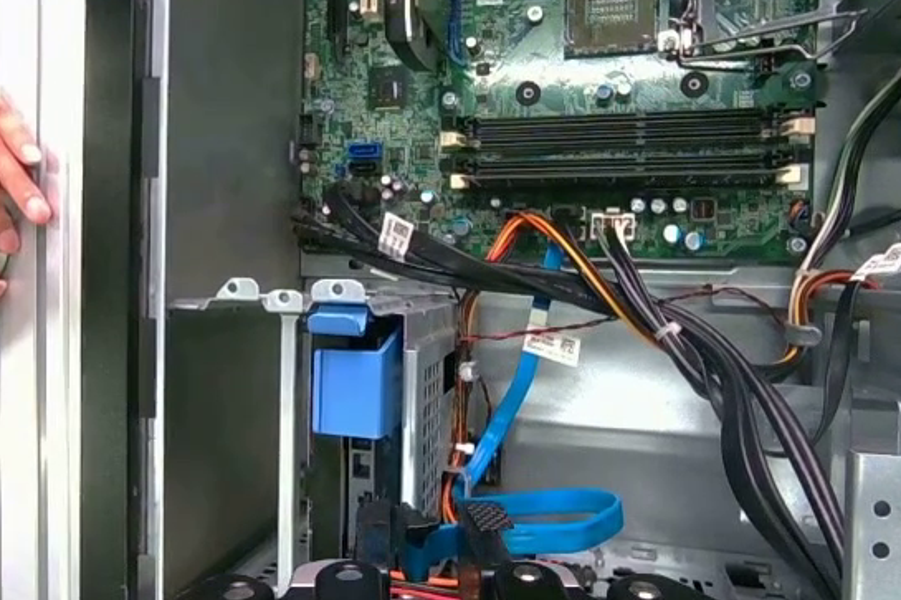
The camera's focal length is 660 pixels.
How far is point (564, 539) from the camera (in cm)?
19.4
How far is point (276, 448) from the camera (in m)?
0.344
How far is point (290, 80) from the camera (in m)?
0.343
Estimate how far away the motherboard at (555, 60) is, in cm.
31.7
